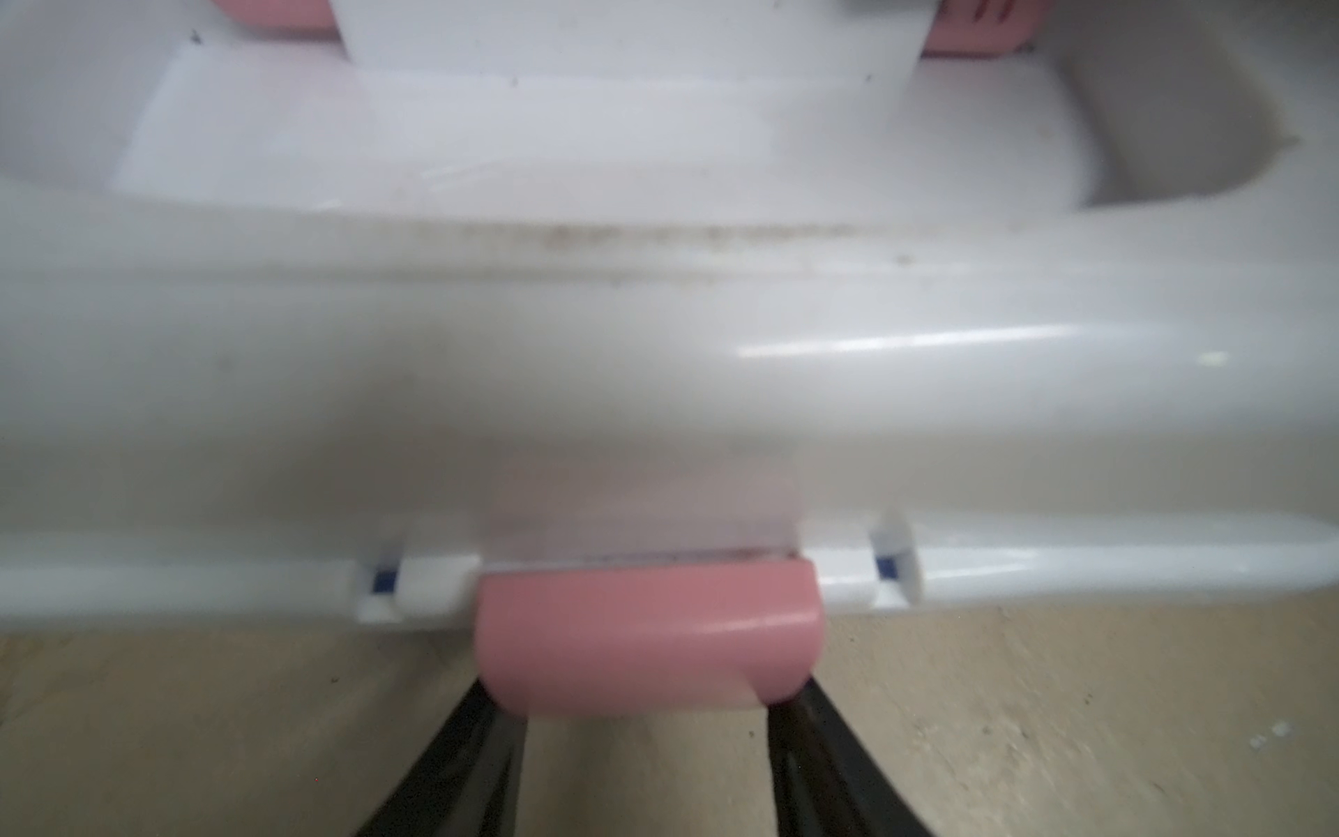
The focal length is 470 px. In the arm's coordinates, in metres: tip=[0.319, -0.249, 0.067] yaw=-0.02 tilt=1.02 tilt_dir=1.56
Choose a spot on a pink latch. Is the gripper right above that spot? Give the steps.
Pink latch: at (649, 637)
Going straight down, the gripper lands at: (639, 675)
Offset right in the picture ≈ 0.001 m
Offset up in the picture ≈ 0.002 m
Picture right, in the arm's axes = (cos(yaw), sin(yaw)) = (cos(-0.02), sin(-0.02)) = (1.000, -0.020)
Picture up, in the arm's axes = (-sin(yaw), cos(yaw)) = (0.020, 1.000)
Move = offset right · picture right + offset up · picture up = 0.001 · (1.000, -0.020) + 0.002 · (0.020, 1.000) = (0.001, 0.002) m
Goal = tip + move = (0.319, -0.249) + (0.001, 0.002) = (0.320, -0.247) m
Length of the move = √(0.001² + 0.002²) = 0.002 m
Lined up (within 0.02 m)? 0.002 < 0.02, so yes
